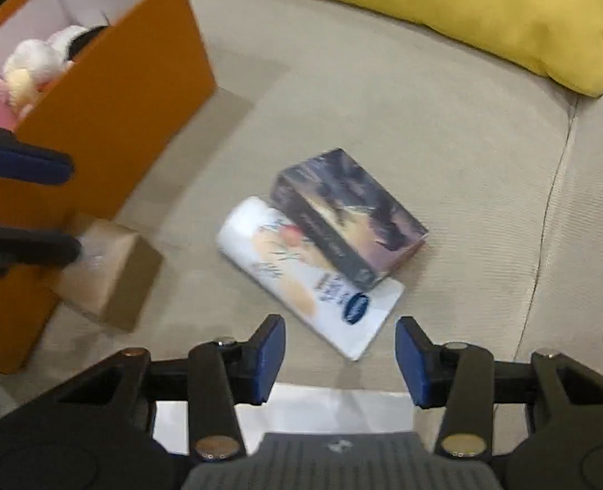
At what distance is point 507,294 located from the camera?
275mm

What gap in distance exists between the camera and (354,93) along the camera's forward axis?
0.342 meters

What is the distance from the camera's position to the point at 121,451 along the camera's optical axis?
0.055 meters

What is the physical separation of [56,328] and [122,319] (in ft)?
0.268

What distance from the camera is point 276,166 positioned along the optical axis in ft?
1.034

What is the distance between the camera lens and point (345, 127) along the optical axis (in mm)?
328

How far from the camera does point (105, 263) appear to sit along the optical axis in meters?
0.243

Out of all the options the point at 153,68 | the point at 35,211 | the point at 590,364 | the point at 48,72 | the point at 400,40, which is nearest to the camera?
the point at 590,364

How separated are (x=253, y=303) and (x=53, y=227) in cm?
14.6

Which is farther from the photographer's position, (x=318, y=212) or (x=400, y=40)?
(x=400, y=40)

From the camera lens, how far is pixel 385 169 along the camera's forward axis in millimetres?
311

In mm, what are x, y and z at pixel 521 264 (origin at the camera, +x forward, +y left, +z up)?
(284, -163, -16)

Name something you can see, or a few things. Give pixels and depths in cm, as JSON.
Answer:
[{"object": "small brown carton", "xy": [110, 273], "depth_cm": 24.1}, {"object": "white pack", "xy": [310, 276], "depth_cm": 25.4}, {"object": "dark box", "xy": [349, 215], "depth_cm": 24.7}, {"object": "tall orange cardboard bin", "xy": [113, 116], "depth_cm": 25.4}]

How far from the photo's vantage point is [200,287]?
28.3 centimetres

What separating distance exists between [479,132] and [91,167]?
0.304 metres

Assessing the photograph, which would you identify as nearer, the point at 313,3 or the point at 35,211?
the point at 35,211

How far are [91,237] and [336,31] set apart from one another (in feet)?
0.972

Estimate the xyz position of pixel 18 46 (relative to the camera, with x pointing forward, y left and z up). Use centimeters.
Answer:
(30.4, 27.8, 18.3)
